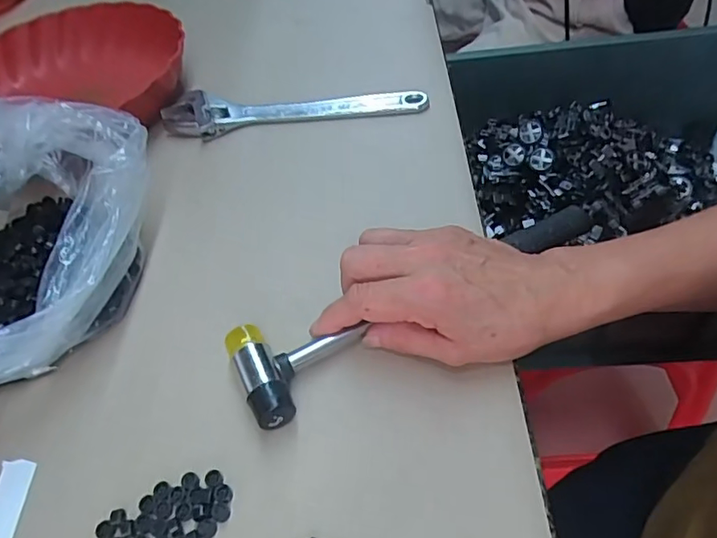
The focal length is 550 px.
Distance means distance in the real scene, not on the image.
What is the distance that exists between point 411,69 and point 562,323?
0.488 meters

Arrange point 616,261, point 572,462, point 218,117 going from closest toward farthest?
point 616,261 < point 218,117 < point 572,462

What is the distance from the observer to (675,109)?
708 mm

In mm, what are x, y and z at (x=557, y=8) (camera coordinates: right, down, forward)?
(296, -387, 822)

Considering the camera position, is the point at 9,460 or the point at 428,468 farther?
the point at 9,460

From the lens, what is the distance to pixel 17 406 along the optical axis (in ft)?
1.117

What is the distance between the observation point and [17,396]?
0.345 meters

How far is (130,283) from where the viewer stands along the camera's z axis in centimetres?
38.7

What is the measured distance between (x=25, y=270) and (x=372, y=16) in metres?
0.509

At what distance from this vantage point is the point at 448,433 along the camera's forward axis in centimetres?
30.1

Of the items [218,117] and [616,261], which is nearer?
[616,261]

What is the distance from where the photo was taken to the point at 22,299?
363 millimetres

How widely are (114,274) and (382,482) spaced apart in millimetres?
225

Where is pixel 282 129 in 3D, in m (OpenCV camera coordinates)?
(-0.067, -0.124, 0.487)

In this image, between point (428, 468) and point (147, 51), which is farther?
point (147, 51)

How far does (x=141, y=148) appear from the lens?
410mm

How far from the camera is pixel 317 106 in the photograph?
49.5 centimetres

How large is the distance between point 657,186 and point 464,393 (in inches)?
14.58

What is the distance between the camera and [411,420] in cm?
30.7

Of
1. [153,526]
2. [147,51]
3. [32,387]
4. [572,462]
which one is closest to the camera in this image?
[153,526]

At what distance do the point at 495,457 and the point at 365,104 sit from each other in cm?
32.7

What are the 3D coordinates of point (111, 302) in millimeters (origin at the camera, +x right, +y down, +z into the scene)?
(-166, 23, 370)

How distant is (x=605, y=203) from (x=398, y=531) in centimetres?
41.2
